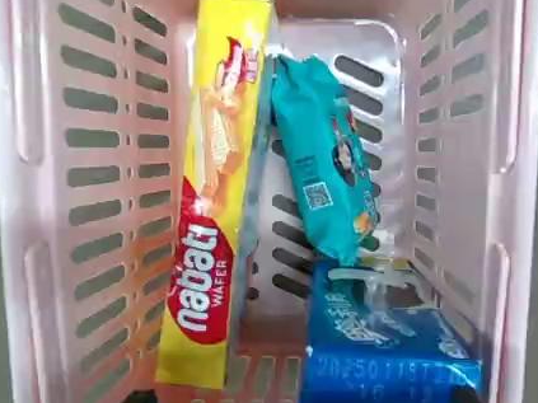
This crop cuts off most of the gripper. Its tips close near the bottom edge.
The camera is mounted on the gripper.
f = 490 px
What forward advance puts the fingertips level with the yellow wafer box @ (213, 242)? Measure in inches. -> ~3.4 in
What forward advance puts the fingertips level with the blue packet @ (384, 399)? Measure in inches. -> ~0.3 in
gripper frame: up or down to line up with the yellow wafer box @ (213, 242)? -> up
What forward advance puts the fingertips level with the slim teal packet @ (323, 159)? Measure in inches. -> ~5.3 in
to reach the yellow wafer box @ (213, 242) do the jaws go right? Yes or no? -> no
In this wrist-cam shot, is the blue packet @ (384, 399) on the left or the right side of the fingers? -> right
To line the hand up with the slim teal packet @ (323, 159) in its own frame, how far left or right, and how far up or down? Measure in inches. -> right by 0.1 in, up by 2.9 in
